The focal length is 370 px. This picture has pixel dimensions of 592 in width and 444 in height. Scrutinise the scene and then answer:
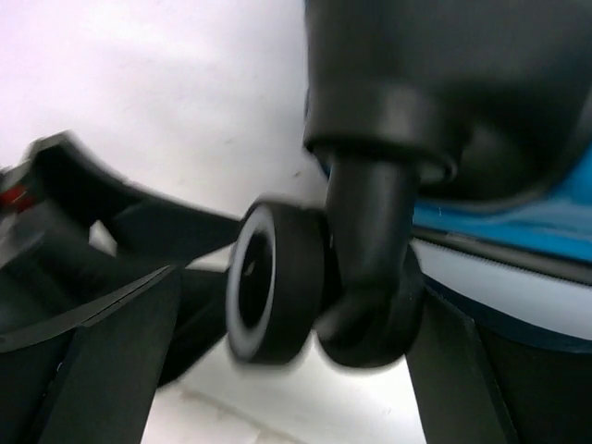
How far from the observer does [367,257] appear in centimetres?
10.4

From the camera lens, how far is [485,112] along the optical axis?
0.099 meters

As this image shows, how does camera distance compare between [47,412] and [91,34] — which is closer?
[47,412]

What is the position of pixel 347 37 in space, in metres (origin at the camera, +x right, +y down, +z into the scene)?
(0.014, -0.052, 0.101)

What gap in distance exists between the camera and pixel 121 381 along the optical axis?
0.100 metres

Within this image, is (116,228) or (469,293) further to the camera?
(469,293)

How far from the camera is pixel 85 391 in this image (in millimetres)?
83

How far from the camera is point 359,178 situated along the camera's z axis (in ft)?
0.341

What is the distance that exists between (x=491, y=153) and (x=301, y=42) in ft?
0.880

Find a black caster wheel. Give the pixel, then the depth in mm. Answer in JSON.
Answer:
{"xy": [277, 282], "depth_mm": 108}

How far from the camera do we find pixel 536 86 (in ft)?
0.309

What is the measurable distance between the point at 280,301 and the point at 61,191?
0.489 feet

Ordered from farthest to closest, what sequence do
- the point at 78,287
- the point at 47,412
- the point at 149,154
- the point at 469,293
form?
the point at 149,154 → the point at 469,293 → the point at 78,287 → the point at 47,412

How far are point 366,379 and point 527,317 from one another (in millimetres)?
133

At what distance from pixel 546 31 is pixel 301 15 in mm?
285

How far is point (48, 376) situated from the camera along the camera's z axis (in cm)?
7.1

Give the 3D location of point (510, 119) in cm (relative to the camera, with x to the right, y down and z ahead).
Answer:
(5.8, -2.9, 10.0)

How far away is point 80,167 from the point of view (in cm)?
19.6
